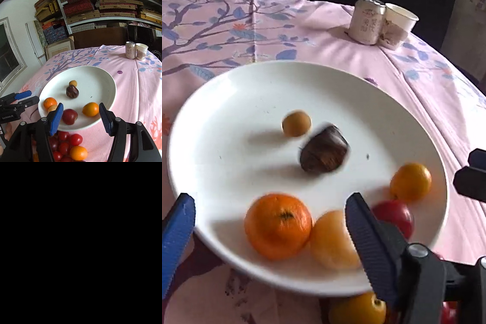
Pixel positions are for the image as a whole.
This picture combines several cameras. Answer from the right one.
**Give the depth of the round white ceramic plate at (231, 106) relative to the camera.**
About 251 mm from the camera.

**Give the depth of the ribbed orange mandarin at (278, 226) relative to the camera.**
About 158 mm from the camera.

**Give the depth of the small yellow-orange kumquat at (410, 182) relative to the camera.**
About 227 mm from the camera.

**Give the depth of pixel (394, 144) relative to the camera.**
About 295 mm from the camera.

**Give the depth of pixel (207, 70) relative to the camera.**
About 306 mm from the camera.

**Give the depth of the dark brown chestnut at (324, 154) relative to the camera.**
About 222 mm from the camera.

